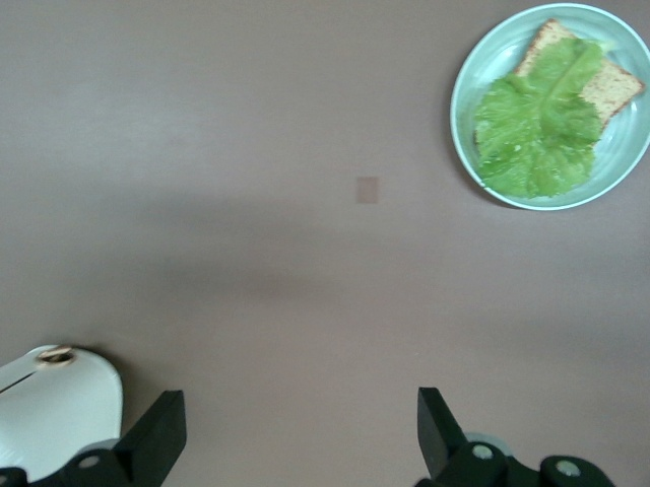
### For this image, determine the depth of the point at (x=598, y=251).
The point at (x=598, y=251) sits about 42.9 cm away.

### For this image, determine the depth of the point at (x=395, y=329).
The point at (x=395, y=329) sits about 46.4 cm away.

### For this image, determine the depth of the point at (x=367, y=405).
The point at (x=367, y=405) sits about 48.5 cm away.

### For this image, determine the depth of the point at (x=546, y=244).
The point at (x=546, y=244) sits about 43.2 cm away.

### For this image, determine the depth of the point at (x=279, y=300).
The point at (x=279, y=300) sits about 47.0 cm away.

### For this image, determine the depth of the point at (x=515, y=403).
The point at (x=515, y=403) sits about 46.7 cm away.

